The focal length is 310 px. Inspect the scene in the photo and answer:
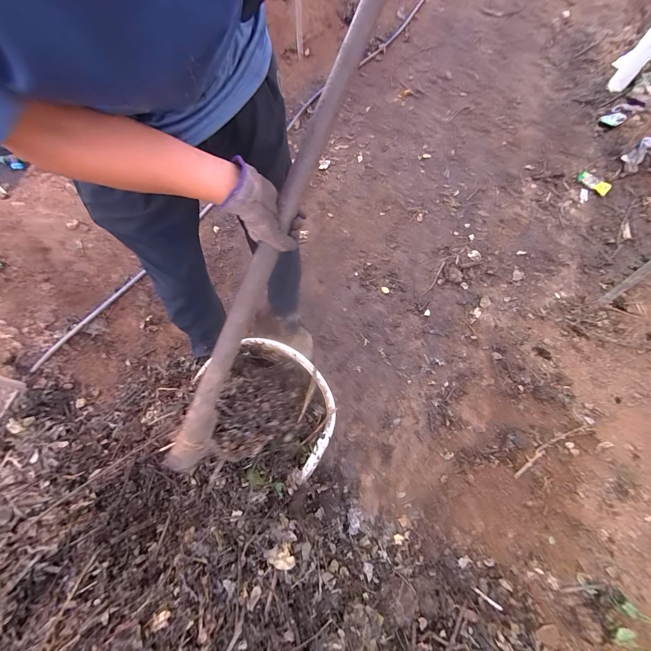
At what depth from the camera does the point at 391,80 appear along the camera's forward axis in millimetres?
1575

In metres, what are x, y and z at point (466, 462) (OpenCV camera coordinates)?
(0.403, 0.393, 0.881)

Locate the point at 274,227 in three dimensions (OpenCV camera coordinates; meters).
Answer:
(-0.079, -0.153, 0.479)

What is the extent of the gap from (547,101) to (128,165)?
1.89 metres

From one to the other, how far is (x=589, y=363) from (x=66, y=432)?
157.1 cm

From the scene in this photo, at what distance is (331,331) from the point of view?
1082 mm

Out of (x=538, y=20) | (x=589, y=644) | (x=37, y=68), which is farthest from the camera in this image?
(x=538, y=20)

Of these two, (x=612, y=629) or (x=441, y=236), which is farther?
(x=441, y=236)

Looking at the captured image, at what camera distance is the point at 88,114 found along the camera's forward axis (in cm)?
32.6

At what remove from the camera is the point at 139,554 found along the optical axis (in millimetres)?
741

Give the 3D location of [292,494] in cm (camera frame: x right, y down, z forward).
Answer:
(-8.1, 41.4, 75.8)

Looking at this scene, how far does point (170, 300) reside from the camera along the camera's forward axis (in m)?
0.71

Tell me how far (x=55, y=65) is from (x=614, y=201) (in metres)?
1.77

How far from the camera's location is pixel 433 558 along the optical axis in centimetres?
78.5

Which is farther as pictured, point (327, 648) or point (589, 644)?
point (589, 644)

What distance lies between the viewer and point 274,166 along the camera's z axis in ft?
1.86

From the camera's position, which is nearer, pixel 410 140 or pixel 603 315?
pixel 603 315

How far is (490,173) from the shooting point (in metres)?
1.28

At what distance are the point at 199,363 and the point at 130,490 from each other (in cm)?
37.5

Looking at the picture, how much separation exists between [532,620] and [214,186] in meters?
1.11

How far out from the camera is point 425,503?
849mm

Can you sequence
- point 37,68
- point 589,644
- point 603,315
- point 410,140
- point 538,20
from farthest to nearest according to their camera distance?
point 538,20
point 410,140
point 603,315
point 589,644
point 37,68

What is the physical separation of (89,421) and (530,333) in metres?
1.42
